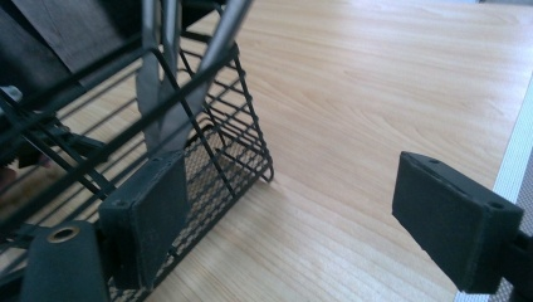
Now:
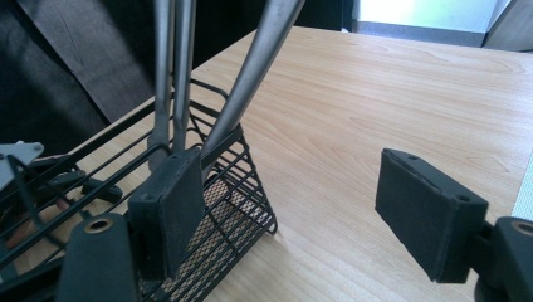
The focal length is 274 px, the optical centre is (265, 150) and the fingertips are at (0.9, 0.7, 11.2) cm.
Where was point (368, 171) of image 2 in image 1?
[365, 120]
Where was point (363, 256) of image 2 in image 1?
[361, 197]
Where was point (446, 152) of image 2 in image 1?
[441, 100]
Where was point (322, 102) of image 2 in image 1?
[315, 58]
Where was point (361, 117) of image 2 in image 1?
[355, 71]
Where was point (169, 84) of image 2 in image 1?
[157, 12]
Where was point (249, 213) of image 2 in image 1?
[248, 162]
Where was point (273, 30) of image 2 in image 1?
out of view
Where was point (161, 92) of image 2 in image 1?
[151, 21]
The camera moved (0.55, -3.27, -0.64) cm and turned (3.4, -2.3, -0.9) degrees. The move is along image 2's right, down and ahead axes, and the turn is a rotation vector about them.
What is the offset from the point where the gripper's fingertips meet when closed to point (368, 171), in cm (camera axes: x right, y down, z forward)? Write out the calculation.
In image 1: (365, 120)
Lens distortion: small
Without the rotation = (365, 120) rotated by (-3.4, 2.3, 0.9) degrees = (378, 138)
Shift in y = 138 - 171 = -33 px
Pixels from centre = 138 - 150 = -12 px
Depth = (focal length * move down - pixels from centre * move ahead) / shift = (274 * (-3.27) - (-12) * (-0.64)) / (-33) = (-895.98 - 7.68) / (-33) = -903.66 / (-33) = 27.4 cm
Right of the camera = (x - centre x) * depth / focal length = (368 - 265) * 27.4 / 274 = 10.3 cm
Down from the camera = (y - centre y) * depth / focal length = (171 - 150) * 27.4 / 274 = 2.1 cm
From the fingertips = (right, down, depth) - fingertips = (10.3, 2.1, 27.4) - (0.9, 0.7, 11.2) = (9.4, 1.4, 16.2) cm
If I closed now, would that point be between the fingertips? no
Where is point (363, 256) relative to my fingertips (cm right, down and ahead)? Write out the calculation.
In image 1: (361, 197)
Lens distortion: small
Without the rotation = (361, 197) rotated by (-3.4, 2.3, 0.9) degrees = (374, 216)
Shift in y = 216 - 256 = -40 px
Pixels from centre = 216 - 150 = 66 px
Depth = (focal length * move down - pixels from centre * move ahead) / shift = (274 * (-3.27) - 66 * (-0.64)) / (-40) = (-895.98 - (-42.24)) / (-40) = -853.74 / (-40) = 21.3 cm
Right of the camera = (x - centre x) * depth / focal length = (363 - 265) * 21.3 / 274 = 7.6 cm
Down from the camera = (y - centre y) * depth / focal length = (256 - 150) * 21.3 / 274 = 8.2 cm
From the fingertips = (right, down, depth) - fingertips = (7.6, 8.2, 21.3) - (0.9, 0.7, 11.2) = (6.7, 7.5, 10.1) cm
If I closed now, would that point be between the fingertips? no
